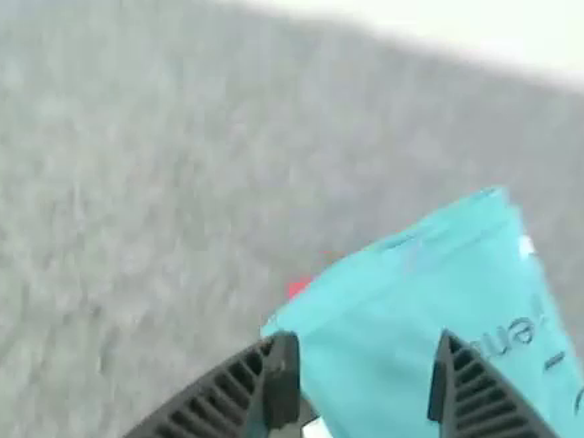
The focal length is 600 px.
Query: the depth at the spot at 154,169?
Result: The camera is 16.9 inches from the spot at 154,169.
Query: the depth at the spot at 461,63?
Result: The camera is 22.2 inches from the spot at 461,63.
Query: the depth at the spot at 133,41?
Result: The camera is 19.3 inches from the spot at 133,41.
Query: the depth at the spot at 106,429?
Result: The camera is 13.0 inches from the spot at 106,429.
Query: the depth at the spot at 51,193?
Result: The camera is 15.9 inches from the spot at 51,193.
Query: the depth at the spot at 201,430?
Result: The camera is 3.9 inches from the spot at 201,430.
